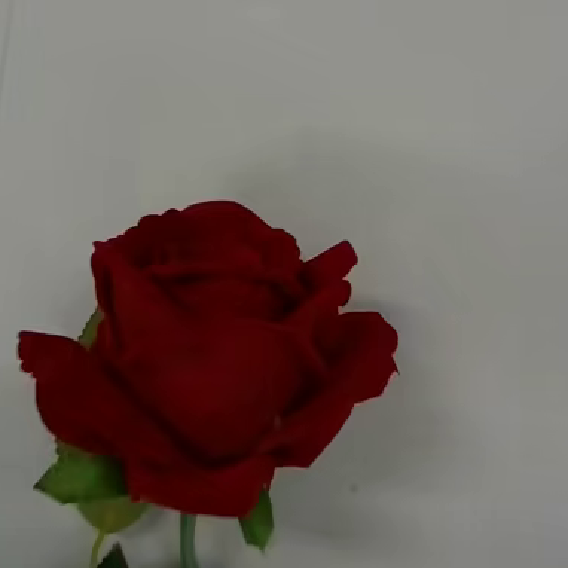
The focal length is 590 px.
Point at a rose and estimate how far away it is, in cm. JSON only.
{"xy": [205, 357], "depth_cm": 12.1}
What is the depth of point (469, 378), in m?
0.181
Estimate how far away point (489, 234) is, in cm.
17.9
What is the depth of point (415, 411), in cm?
18.4
